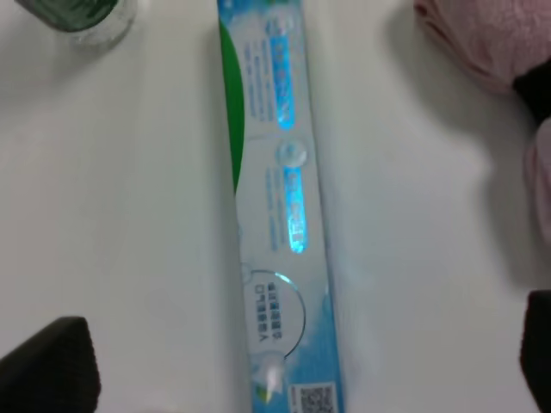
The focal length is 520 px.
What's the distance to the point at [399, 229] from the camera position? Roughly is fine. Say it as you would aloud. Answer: Two hundred ninety-seven millimetres
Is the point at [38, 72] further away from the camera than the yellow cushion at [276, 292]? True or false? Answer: Can't see any yellow cushion
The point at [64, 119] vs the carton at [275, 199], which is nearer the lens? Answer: The carton at [275, 199]
